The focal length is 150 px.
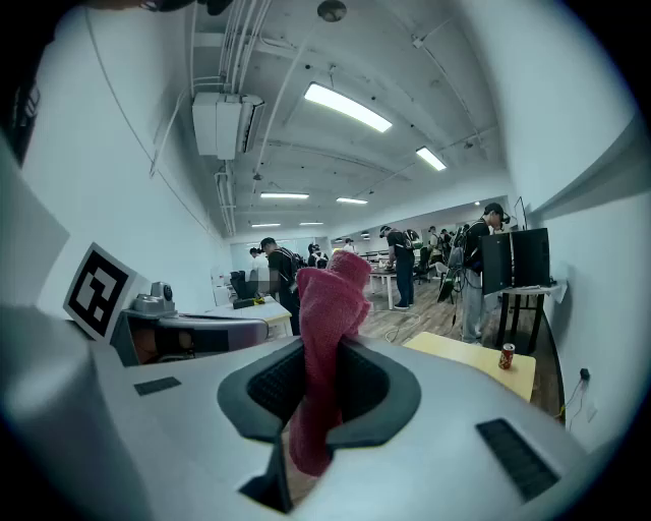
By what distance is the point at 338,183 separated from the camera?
473.2cm

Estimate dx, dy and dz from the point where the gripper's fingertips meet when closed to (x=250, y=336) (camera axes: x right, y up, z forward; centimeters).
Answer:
(-6.1, -2.4, 2.0)

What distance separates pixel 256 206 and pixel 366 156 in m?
4.158

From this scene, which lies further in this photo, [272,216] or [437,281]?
[272,216]

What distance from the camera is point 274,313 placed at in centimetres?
138.5

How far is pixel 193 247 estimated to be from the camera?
192.1 cm

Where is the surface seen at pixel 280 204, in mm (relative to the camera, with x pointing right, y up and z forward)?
(-1617, 1905, 5468)

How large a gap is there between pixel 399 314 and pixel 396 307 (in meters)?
0.271

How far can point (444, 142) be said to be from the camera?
7.415ft

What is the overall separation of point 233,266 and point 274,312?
14.466ft

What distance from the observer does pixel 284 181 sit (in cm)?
419.6

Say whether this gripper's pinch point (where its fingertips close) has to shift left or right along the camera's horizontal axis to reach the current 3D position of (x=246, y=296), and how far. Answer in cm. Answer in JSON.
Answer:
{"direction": "left", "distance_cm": 148.8}

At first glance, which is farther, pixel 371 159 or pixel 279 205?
pixel 279 205

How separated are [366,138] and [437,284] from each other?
4.010 m

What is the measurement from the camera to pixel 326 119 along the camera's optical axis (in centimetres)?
205.7

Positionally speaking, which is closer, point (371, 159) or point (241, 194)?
point (371, 159)

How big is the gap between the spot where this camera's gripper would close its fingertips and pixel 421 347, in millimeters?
862

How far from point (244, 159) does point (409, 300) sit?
176.71 inches

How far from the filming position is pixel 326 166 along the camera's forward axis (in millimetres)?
3695

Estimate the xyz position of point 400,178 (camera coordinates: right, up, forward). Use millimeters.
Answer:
(2420, 2405, 4243)

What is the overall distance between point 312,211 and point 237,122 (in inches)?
176.65

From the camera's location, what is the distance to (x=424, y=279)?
423.7 cm

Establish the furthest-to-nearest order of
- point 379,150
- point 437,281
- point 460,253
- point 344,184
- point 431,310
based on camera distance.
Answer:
1. point 344,184
2. point 437,281
3. point 379,150
4. point 431,310
5. point 460,253

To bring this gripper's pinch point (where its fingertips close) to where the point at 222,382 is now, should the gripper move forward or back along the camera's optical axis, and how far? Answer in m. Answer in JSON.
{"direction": "back", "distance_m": 0.059}

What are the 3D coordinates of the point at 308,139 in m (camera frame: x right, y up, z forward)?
(-0.280, 2.192, 2.514)

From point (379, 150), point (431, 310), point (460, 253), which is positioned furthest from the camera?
point (379, 150)

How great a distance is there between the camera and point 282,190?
186.34 inches
